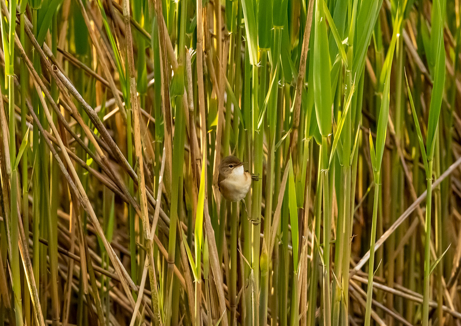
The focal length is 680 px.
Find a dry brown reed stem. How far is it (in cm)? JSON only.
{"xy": [63, 170], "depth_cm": 97.6}
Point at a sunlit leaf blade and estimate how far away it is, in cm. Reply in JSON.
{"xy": [199, 215], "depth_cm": 89.6}
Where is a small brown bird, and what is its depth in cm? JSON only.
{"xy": [234, 178], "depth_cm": 101.3}
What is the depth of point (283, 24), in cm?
92.7
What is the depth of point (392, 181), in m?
1.341
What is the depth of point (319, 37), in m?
0.873
